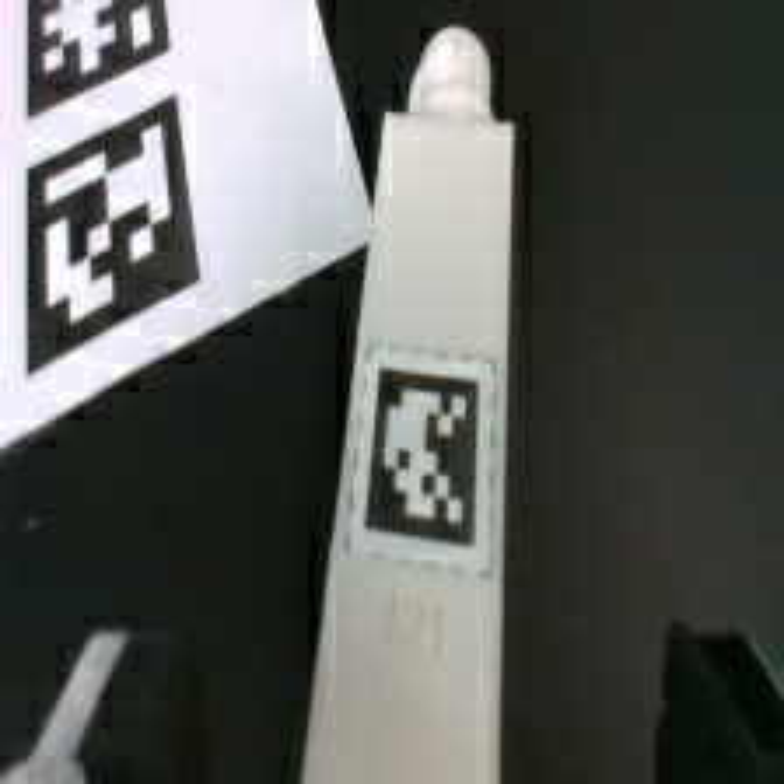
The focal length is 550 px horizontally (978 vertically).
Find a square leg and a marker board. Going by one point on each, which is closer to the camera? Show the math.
Square leg: pixel (439, 281), depth ≈ 11.6 cm
Marker board: pixel (141, 211), depth ≈ 16.9 cm
Compare the depths: 11.6 < 16.9
Closer to the camera: square leg
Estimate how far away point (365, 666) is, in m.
0.091
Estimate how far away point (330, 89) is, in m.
0.182
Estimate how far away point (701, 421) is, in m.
0.136
